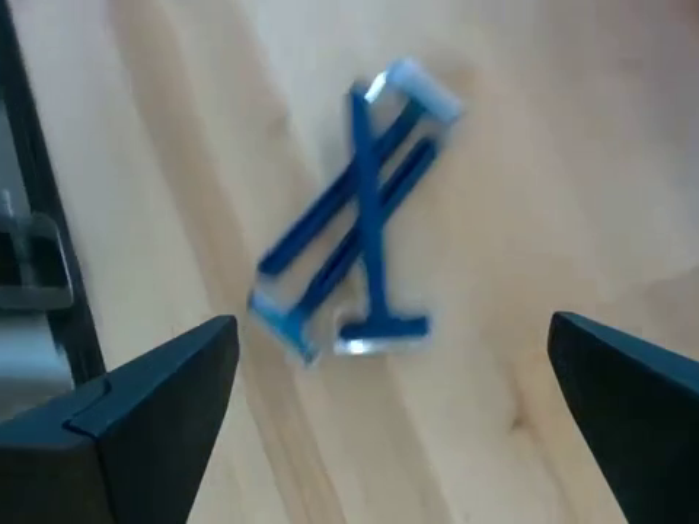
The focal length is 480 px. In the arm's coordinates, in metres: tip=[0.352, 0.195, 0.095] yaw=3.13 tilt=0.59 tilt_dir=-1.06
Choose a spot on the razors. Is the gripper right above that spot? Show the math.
Razors: pixel (370, 213)
Going straight down, the gripper lands at: (460, 336)
Gap right in the picture ~ -0.037 m
Gap up in the picture ~ 0.054 m
Picture right, in the arm's axes = (cos(yaw), sin(yaw)) = (cos(3.13), sin(3.13)) = (-1.000, 0.012)
Picture up, in the arm's axes = (-sin(yaw), cos(yaw)) = (-0.012, -1.000)
Move = gap right * picture right + gap up * picture up = -0.037 * (-1.000, 0.012) + 0.054 * (-0.012, -1.000) = (0.036, -0.054) m
Goal = tip + move = (0.352, 0.195) + (0.036, -0.054) = (0.388, 0.141) m
Length of the move = sqrt(0.036**2 + (-0.054)**2) = 0.065 m
Lined up (within 0.02 m)? 0.065 >= 0.02, so no
